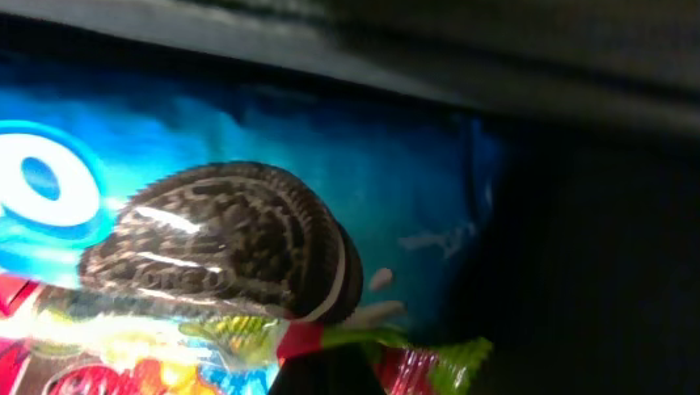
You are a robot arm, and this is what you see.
<question>please estimate depth for the blue Oreo packet seen at column 232, row 239
A) 4.1 cm
B) 6.9 cm</question>
<answer>B)</answer>
<question>Looking at this photo, what's the depth of the spot at column 110, row 100?
A) 3.9 cm
B) 10.4 cm
C) 6.4 cm</question>
<answer>C)</answer>
<question>Camera distance of the spot at column 243, row 159?
A) 12.2 cm
B) 2.3 cm
C) 4.0 cm
D) 7.0 cm</question>
<answer>D)</answer>
<question>Which is nearer to the camera, would you say: the spot at column 319, row 214 or the spot at column 57, row 382?
A) the spot at column 319, row 214
B) the spot at column 57, row 382</question>
<answer>A)</answer>
